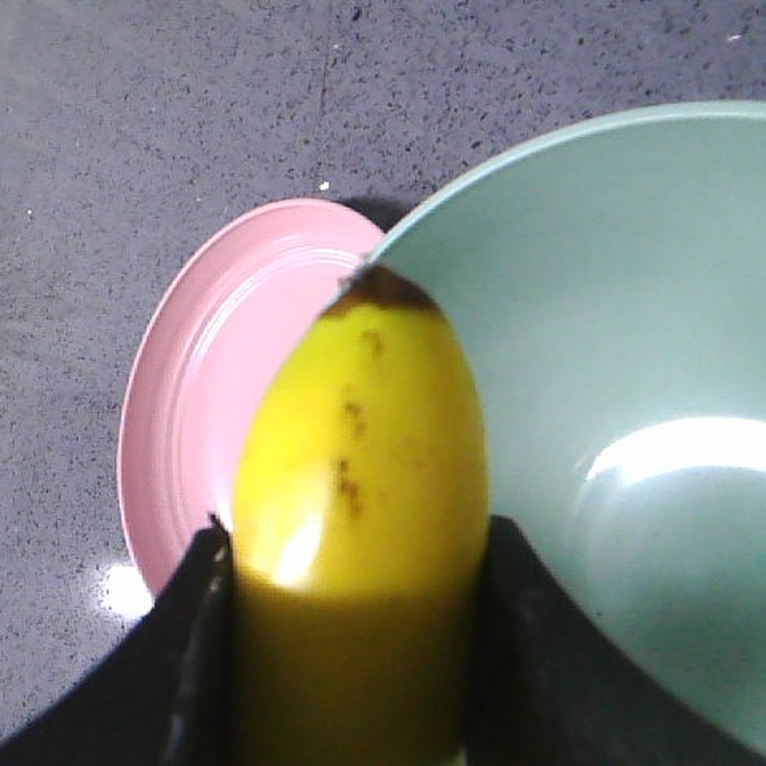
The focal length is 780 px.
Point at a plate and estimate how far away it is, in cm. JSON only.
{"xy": [205, 398], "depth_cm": 40.5}
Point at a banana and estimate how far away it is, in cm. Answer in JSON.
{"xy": [366, 463], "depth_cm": 8.8}
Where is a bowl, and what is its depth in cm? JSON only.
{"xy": [666, 398], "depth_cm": 22.6}
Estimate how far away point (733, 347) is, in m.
0.207
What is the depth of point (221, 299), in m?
0.403
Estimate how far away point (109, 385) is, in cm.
48.7
